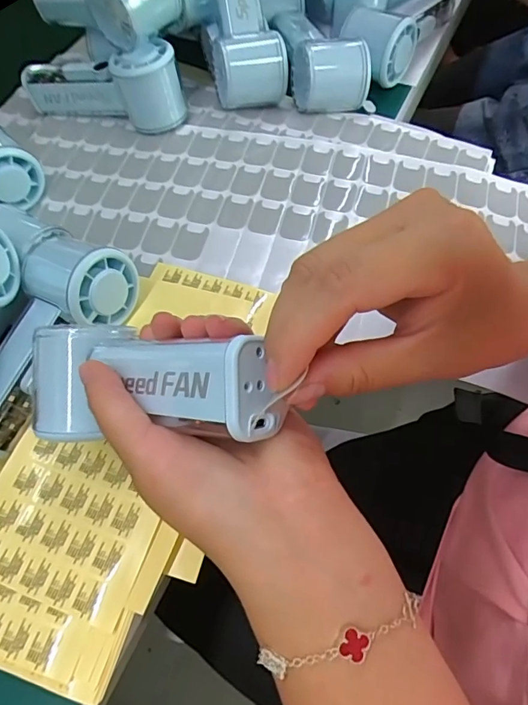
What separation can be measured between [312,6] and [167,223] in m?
0.340

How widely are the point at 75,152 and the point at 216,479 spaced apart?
0.394 m

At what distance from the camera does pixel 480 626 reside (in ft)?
0.984

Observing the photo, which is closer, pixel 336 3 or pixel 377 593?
pixel 377 593

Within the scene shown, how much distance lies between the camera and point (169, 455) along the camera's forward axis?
17.5 centimetres

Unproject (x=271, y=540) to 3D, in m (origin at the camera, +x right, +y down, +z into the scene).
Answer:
(0.003, 0.063, 0.155)

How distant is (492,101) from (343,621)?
0.807m

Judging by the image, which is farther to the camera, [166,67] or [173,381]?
[166,67]

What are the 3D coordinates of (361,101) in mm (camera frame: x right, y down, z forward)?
(93, -240, 442)

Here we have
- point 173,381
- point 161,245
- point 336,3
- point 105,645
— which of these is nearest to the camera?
point 173,381

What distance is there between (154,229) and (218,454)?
257mm

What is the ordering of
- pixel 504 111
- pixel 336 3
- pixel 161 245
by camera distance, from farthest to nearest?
pixel 504 111 → pixel 336 3 → pixel 161 245

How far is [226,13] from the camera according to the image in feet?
1.360

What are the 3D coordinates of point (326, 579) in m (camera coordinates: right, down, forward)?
(0.021, 0.075, 0.154)

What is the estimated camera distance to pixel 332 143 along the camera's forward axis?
0.412 metres

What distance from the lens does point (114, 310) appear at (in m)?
0.320

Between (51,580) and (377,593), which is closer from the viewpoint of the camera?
(377,593)

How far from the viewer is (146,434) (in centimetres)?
18.4

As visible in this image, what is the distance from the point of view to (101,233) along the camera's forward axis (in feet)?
1.264

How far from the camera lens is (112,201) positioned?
0.399 m

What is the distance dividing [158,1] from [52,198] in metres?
0.192

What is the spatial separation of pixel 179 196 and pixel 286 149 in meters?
0.107

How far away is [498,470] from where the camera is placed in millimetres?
351
